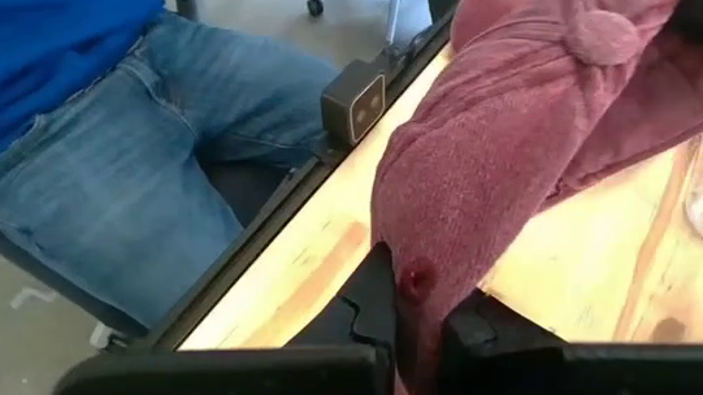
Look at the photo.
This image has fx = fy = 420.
[request] The surface at (688, 82) — depth?
[reply] Its depth is about 15.2 centimeters.
[request] How much distance separates the camera from the surface at (652, 140)?
[reply] Close to 14.9 centimeters.
[request] Need depth of the surface at (26, 179) from the camera.
[reply] Approximately 49.9 centimeters.
[request] Estimate the distance from the camera to the surface at (458, 369).
[reply] The camera is 6.1 centimeters from the surface at (458, 369).
[request] If you measured from the camera, would the surface at (608, 270) or the surface at (37, 229) be closer?
[reply] The surface at (608, 270) is in front.
[request] What's the camera's distance to the surface at (547, 338)?
[reply] The surface at (547, 338) sits about 6.1 centimeters away.
[request] Report the point-to-point distance between the surface at (26, 179) and the surface at (458, 369).
[reply] Straight line: 59.4 centimeters.
